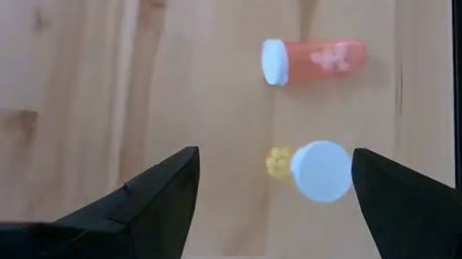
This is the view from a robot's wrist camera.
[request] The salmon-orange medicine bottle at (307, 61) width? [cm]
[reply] 2.7 centimeters.
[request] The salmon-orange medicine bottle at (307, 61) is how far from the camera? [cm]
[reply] 20.5 centimeters.
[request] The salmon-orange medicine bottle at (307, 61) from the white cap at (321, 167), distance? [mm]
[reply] 97 millimeters.
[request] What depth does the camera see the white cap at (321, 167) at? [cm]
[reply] 12.5 centimeters.
